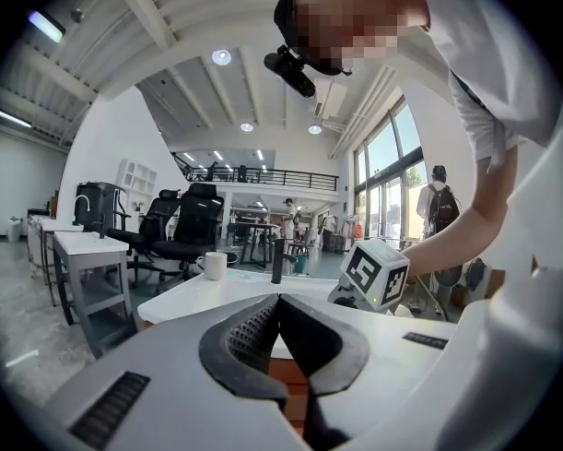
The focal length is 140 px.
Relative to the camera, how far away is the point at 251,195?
6.805 metres

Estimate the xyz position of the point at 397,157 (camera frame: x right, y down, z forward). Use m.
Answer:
(3.321, -1.943, 3.098)

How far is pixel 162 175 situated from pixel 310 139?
6.580 meters

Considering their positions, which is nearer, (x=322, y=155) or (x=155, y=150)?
(x=155, y=150)

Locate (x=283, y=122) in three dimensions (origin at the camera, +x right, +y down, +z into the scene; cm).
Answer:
(12.8, -530.5, 620.6)

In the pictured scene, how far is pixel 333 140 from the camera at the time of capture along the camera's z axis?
634.0cm

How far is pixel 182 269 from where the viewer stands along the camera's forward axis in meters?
1.133

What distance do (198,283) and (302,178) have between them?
22.246 ft

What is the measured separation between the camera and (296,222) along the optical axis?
4.086 meters

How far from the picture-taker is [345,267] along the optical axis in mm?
235

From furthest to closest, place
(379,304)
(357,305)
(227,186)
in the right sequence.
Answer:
1. (227,186)
2. (357,305)
3. (379,304)

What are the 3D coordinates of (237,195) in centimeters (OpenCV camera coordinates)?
(-222.1, -149.4, 673.5)

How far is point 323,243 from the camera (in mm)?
6077

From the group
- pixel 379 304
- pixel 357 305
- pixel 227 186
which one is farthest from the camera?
pixel 227 186

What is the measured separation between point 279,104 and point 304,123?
1535mm

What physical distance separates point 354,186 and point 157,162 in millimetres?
6965

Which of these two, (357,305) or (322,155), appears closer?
(357,305)

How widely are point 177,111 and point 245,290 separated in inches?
320.53

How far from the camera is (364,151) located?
473.5 centimetres

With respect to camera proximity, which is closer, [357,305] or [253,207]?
[357,305]

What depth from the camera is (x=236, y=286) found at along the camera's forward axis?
1.522ft

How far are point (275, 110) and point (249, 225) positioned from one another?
625.2cm

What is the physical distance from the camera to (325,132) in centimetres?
593.6
